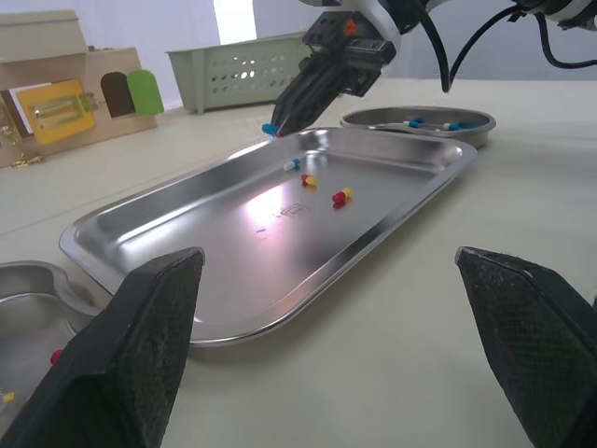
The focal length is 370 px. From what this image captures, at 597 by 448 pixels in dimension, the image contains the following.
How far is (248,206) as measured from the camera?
0.31 metres

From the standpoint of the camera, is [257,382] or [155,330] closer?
[155,330]

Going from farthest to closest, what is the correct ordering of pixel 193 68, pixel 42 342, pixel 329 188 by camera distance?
pixel 193 68
pixel 329 188
pixel 42 342

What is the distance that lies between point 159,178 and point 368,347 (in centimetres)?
31.0

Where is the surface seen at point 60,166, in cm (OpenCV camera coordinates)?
(-32.8, -7.3, 48.5)

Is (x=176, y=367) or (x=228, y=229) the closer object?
(x=176, y=367)

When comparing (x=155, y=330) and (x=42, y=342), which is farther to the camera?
(x=42, y=342)

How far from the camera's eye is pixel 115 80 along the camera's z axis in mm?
587

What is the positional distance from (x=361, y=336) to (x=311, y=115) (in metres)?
0.20

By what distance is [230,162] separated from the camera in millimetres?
363

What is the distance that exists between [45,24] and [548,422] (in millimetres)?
646

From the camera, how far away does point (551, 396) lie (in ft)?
0.22

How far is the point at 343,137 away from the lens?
1.336ft

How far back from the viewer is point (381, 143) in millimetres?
378

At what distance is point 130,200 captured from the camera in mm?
296

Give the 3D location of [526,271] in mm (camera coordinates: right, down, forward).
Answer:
(46, 10, 75)

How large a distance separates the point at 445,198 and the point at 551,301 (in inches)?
9.05

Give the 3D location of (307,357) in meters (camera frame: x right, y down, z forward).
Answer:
(0.001, 0.061, 0.164)

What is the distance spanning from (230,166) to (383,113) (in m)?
0.24

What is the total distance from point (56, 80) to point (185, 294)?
1.974ft

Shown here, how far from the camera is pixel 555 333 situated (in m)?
0.07

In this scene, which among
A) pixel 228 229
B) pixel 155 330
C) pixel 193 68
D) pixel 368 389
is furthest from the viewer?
pixel 193 68

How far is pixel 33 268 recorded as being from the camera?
0.719 feet
